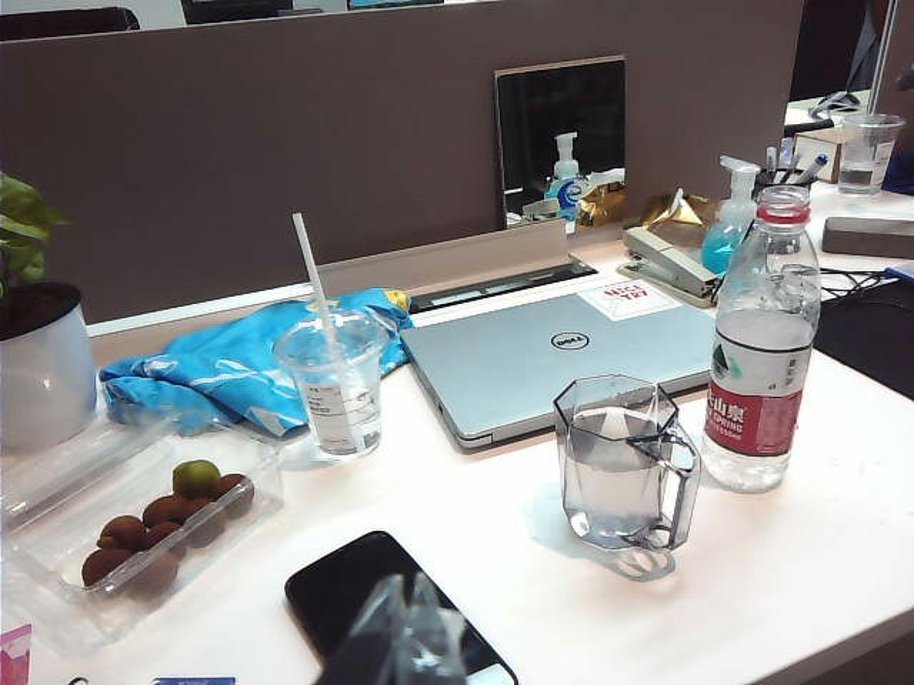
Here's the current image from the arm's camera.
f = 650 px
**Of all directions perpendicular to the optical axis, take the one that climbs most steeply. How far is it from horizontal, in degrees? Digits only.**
62

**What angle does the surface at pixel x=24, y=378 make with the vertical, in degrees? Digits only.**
8

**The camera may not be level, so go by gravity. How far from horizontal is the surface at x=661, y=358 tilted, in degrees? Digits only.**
1

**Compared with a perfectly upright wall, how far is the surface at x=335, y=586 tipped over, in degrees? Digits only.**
90

